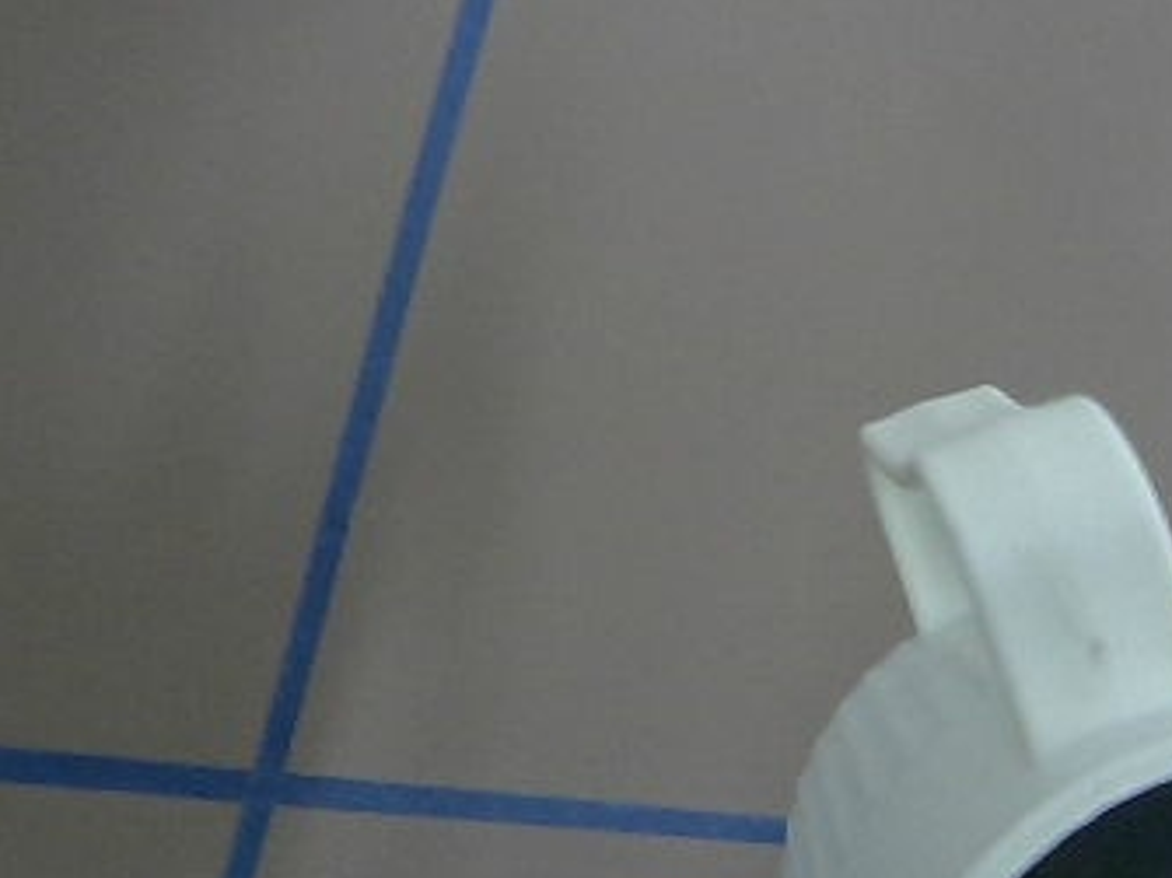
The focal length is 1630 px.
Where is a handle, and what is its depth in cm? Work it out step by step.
Pixel: (1023, 522)
Edge pixels: (975, 392), (1097, 728)
Size in pixels = √((1097 - 975)² + (728 - 392)²) = 357 px
Actual size ≈ 3.7 cm
Depth = focal length · actual size / size in pixels = 1630 · 3.7 / 357 = 16.9 cm
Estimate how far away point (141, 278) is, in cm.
45.0
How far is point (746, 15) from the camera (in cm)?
54.3
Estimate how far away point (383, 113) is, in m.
0.481
